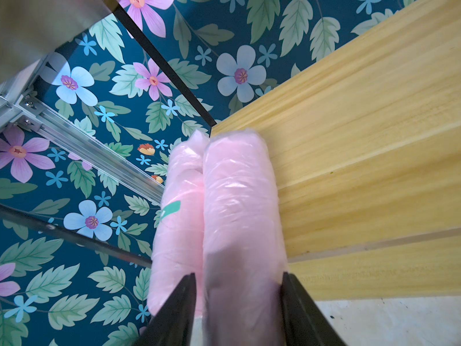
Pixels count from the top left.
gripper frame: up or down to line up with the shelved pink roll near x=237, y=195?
up
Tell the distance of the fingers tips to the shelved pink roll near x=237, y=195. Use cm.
4.3 centimeters
